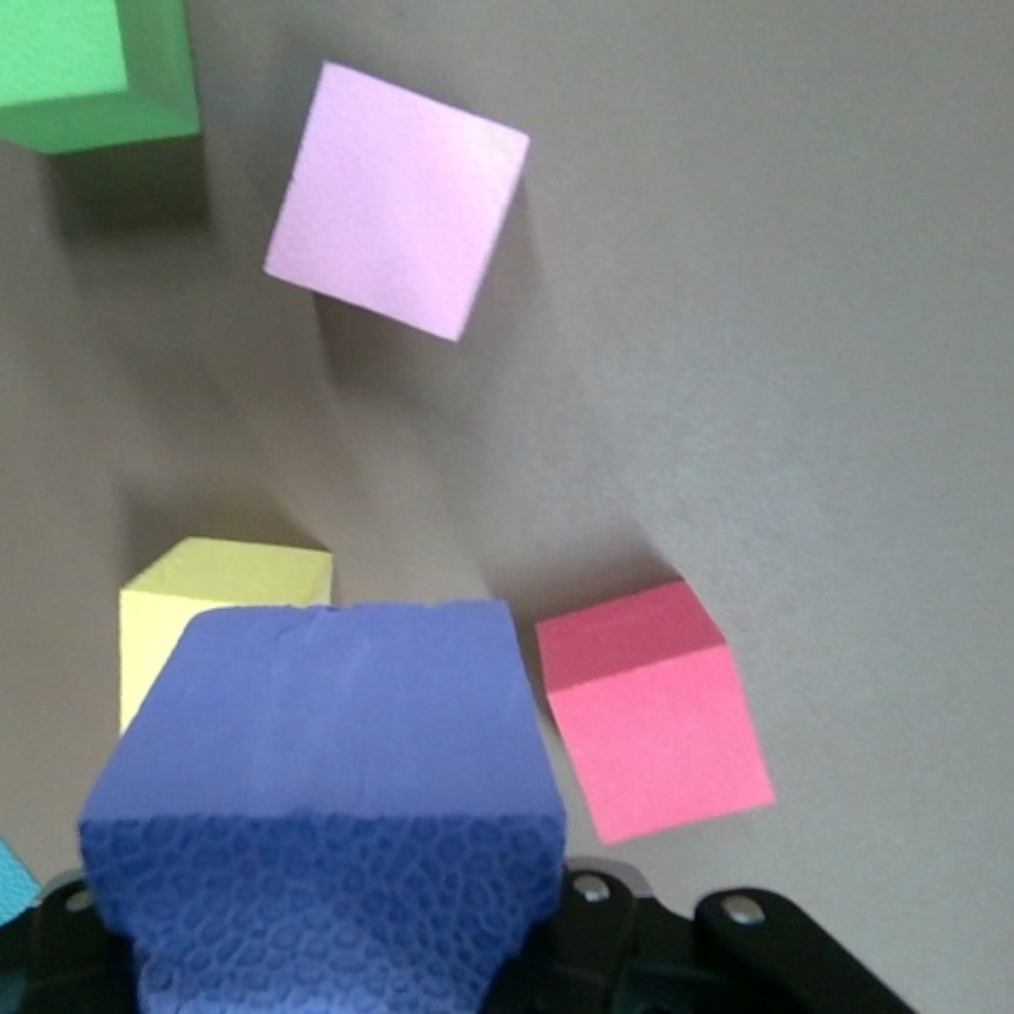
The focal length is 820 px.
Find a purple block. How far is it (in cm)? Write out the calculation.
Location: (324, 818)
Opposite edges: (85, 808), (560, 808)
Size in the image = 560 - 85 = 475 px
Physical size ≈ 5.9 cm
Distance from the camera = focal length · physical size / size in the image = 820 · 5.9 / 475 = 10.2 cm
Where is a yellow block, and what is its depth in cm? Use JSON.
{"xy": [205, 575], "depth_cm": 28.2}
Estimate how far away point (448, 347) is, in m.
0.296
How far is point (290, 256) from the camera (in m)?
0.231
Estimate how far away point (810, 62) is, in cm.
26.4
